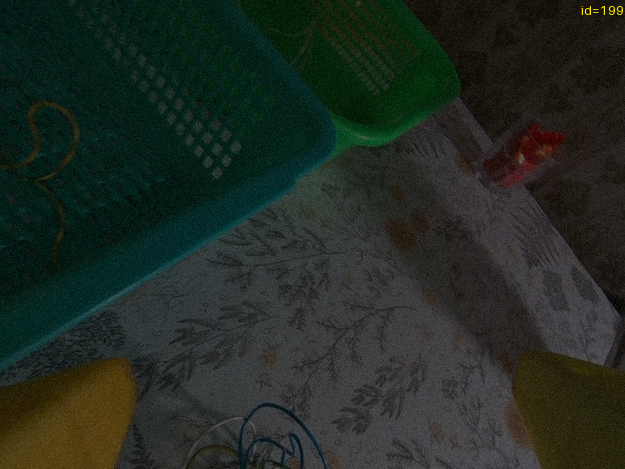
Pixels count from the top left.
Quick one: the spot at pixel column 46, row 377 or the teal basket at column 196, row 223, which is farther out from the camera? The teal basket at column 196, row 223.
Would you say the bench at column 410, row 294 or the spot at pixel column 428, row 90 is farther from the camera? The spot at pixel column 428, row 90.
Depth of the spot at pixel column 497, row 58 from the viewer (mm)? ~646 mm.
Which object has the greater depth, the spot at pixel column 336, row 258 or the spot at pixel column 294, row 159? The spot at pixel column 336, row 258.
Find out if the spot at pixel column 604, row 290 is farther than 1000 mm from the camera No.
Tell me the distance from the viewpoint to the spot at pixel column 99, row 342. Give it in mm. ~204 mm.
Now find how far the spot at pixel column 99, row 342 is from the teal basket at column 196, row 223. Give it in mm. ~110 mm.
